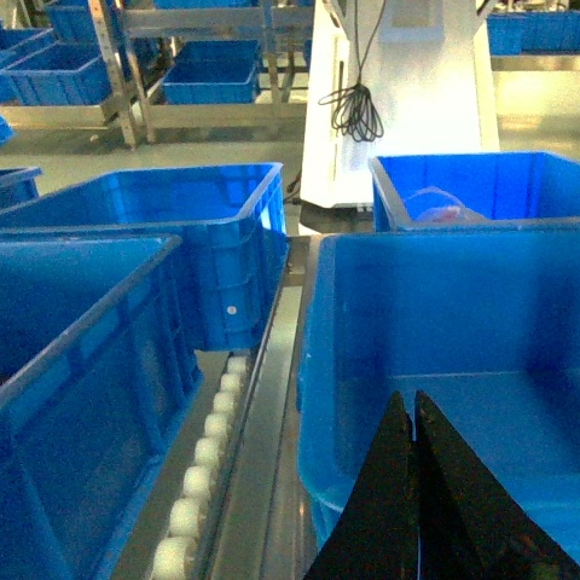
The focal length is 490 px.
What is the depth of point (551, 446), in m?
0.444
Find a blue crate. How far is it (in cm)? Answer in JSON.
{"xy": [222, 192], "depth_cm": 88.7}
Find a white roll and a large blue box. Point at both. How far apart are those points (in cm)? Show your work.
White roll: pixel (174, 556), depth ≈ 35.1 cm
Large blue box: pixel (106, 422), depth ≈ 34.0 cm
Gap across the image ≈ 10.9 cm
Depth gap = 35.1 - 34.0 = 1.1 cm
Total distance = √(gap across the image² + depth gap²) = √(10.9² + 1.1²) = 11.0 cm
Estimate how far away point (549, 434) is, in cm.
45.7
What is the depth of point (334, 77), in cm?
114.2
